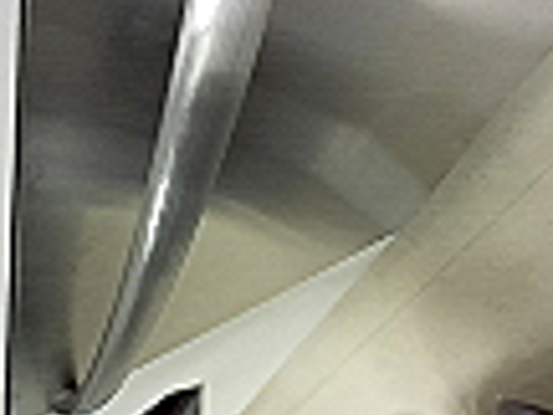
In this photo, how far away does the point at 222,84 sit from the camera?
0.614 feet

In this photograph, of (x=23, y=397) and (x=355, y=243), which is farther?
(x=355, y=243)

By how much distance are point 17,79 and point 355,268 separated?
826 mm

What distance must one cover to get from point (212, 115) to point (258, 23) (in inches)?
1.62

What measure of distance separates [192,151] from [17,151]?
82 mm

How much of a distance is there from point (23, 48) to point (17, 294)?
0.169 m

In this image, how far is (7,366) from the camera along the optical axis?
34.1 centimetres

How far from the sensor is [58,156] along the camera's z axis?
23.0 cm

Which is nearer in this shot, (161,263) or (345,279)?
(161,263)

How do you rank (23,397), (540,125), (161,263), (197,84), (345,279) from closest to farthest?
(197,84), (161,263), (23,397), (540,125), (345,279)

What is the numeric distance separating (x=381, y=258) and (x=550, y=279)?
0.362 metres

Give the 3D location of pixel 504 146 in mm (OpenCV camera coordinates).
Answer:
(410, -111, 834)

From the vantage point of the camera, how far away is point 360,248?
2.732 feet

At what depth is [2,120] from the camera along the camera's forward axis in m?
0.191

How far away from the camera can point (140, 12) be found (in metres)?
0.191

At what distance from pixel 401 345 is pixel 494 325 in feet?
0.814

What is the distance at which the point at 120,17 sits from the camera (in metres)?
0.190

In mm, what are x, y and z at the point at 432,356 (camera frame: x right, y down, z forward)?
(353, 337, 1051)

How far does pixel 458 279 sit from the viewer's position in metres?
0.958

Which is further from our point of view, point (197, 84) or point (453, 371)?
point (453, 371)

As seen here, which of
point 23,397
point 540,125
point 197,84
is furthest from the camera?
point 540,125

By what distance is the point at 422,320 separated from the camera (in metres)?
1.050

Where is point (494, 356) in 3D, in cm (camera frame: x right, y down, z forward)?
(44.1, 30.2, 94.0)
